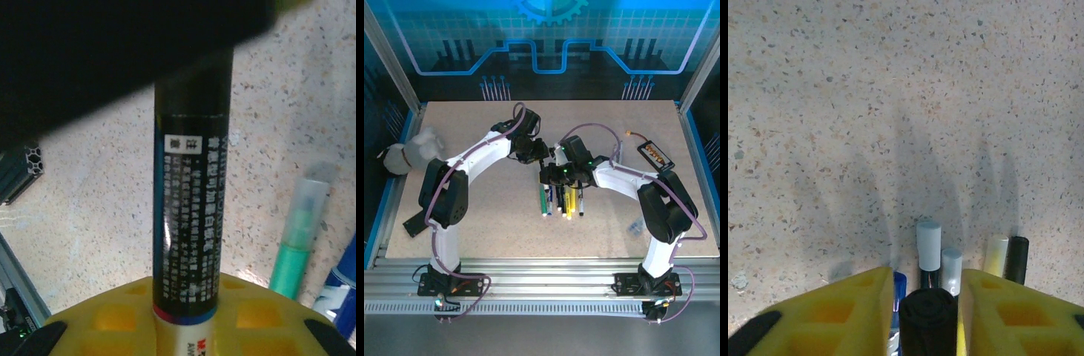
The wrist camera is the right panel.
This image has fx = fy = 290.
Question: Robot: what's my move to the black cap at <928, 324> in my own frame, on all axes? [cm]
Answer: right 0.1 cm, down 0.0 cm, back 1.4 cm

